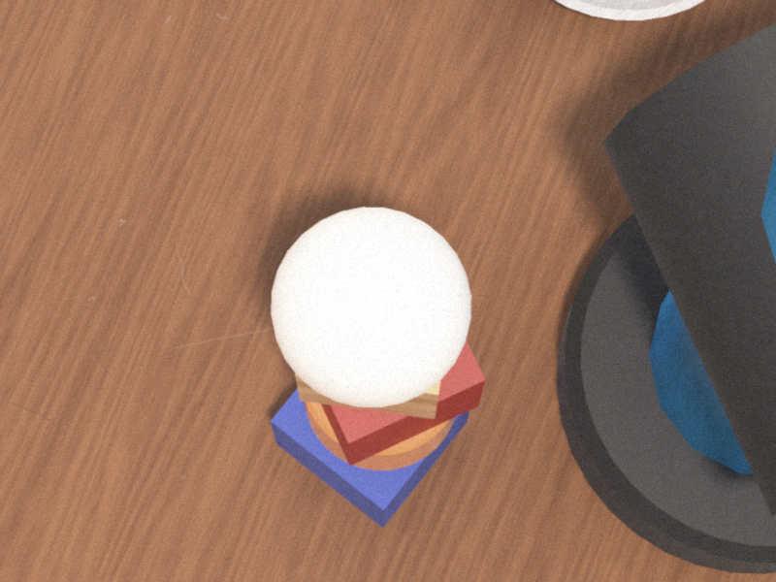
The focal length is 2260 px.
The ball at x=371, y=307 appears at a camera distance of 18.1 inches.
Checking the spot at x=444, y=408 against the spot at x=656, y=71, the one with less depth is the spot at x=444, y=408.
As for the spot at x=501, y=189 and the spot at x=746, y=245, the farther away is the spot at x=501, y=189.
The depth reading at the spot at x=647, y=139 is 18.7 inches.
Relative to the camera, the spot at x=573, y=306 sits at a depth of 24.0 inches.
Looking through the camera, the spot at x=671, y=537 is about 23.5 inches away.
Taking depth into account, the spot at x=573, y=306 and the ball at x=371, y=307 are 6.2 inches apart.
